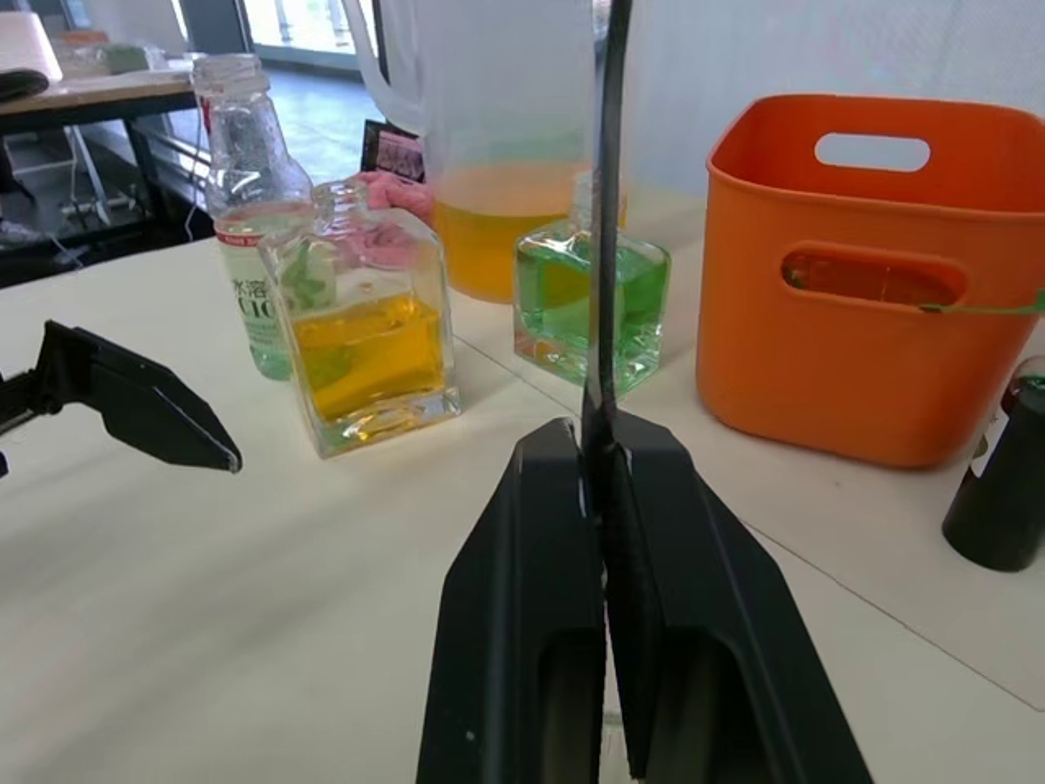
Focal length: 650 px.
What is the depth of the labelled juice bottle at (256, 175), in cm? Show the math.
Actual size ≈ 19.4 cm
Edges: (243, 54), (279, 379)
Size in pixels = sqrt((279 - 243)^2 + (379 - 54)^2) = 327 px
Distance from the camera = focal length * actual size / size in pixels = 650 * 19.4 / 327 = 38.6 cm
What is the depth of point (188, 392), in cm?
20.6
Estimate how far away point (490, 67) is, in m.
0.448
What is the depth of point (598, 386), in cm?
8.4
